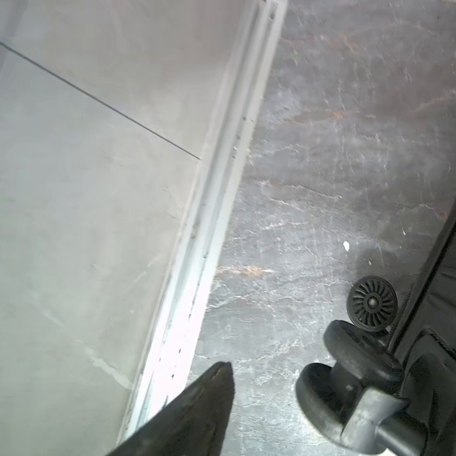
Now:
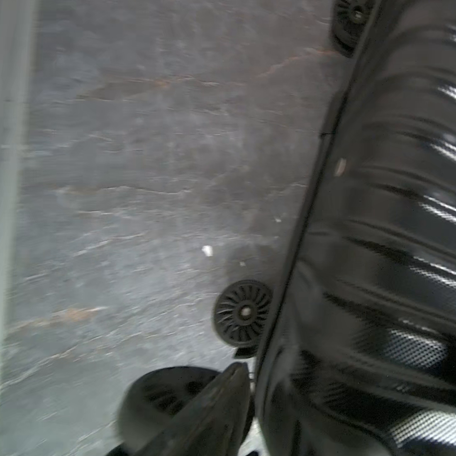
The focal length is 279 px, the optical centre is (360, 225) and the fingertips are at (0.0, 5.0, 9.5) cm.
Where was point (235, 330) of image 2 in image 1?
[364, 314]
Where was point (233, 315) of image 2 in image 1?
[363, 302]
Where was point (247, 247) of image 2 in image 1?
[375, 250]
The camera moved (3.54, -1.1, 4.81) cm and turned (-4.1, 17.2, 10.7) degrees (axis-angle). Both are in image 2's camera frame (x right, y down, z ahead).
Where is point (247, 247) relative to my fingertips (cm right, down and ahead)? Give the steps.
Same point in image 1: (375, 250)
Lens distortion: small
Without the rotation = (375, 250) rotated by (4.1, -17.2, -10.7) degrees = (293, 235)
Shift in x = 293 - 247 = 46 px
Pixels from centre = 293 - 360 = -67 px
Depth = (focal length × move right - pixels from centre × move ahead) / shift = (279 × 3.54 - (-67) × 4.81) / 46 = (987.66 - (-322.27)) / 46 = 1309.93 / 46 = 28.5 cm
Right of the camera ≈ -11.6 cm
Down from the camera ≈ 2.1 cm
From the fingertips = (right, down, depth) - fingertips = (-11.6, 2.1, 28.5) - (0.0, 5.0, 9.5) = (-11.6, -2.9, 19.0) cm
Between the fingers? no
